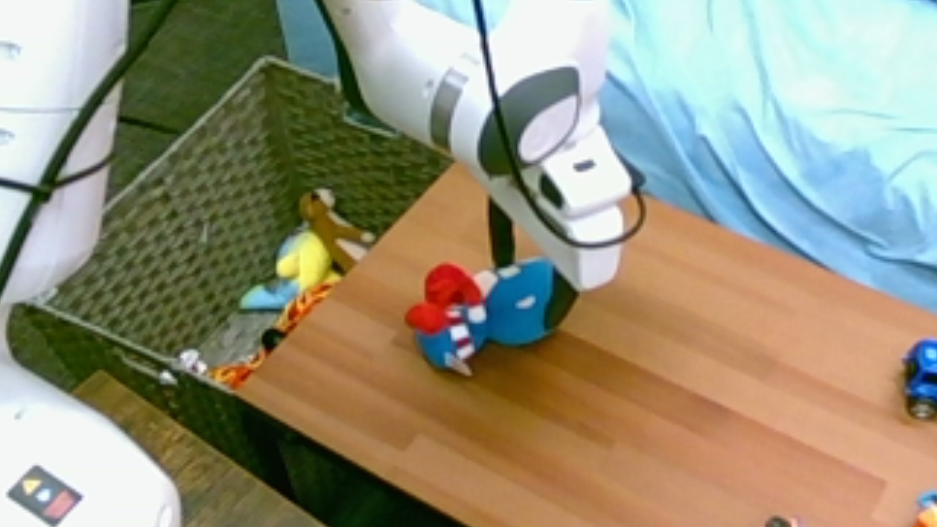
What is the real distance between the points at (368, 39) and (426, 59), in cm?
4.7
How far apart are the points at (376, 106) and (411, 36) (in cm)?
6.0
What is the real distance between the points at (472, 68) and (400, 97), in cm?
6.2
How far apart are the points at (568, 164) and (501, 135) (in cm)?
12.8
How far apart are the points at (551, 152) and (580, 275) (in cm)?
14.3
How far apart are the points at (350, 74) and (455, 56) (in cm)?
8.5
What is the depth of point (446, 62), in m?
0.853
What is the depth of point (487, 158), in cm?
84.5
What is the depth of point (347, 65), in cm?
87.0
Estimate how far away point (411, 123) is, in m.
0.871
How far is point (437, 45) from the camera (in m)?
0.863
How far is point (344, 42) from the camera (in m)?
0.832
